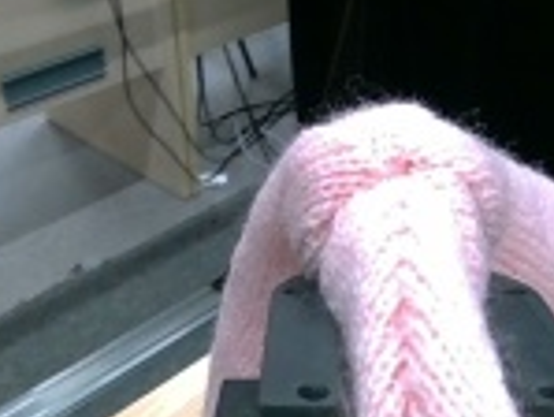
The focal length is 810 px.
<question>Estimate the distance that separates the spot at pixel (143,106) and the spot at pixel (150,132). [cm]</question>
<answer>10.5 cm</answer>
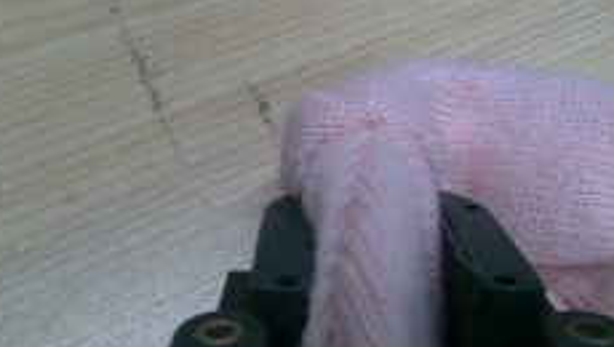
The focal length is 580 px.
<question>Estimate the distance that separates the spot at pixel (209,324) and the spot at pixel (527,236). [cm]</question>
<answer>5.9 cm</answer>
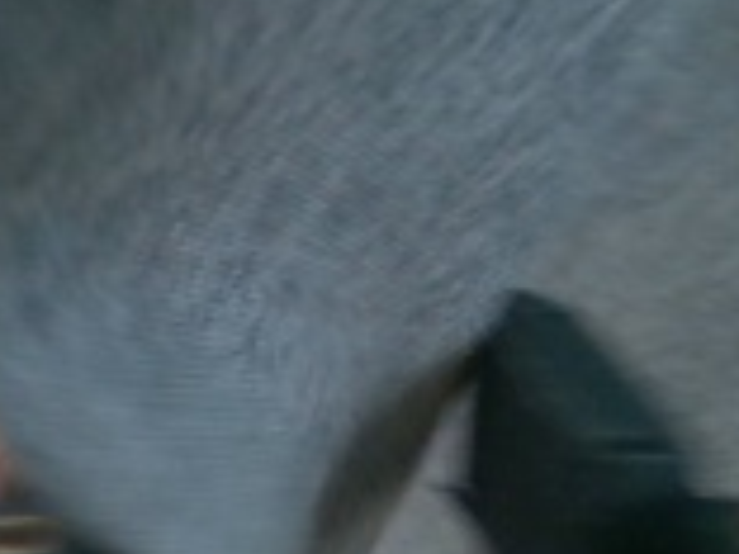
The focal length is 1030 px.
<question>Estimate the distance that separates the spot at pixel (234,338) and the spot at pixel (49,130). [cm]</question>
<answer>2.3 cm</answer>
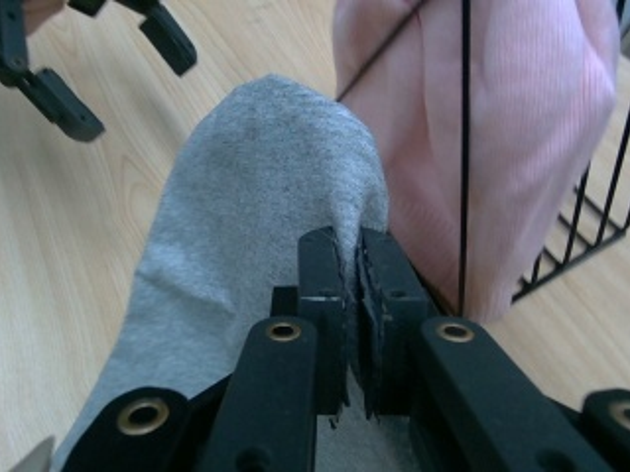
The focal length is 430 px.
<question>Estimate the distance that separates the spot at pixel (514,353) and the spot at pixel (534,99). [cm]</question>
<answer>16.5 cm</answer>
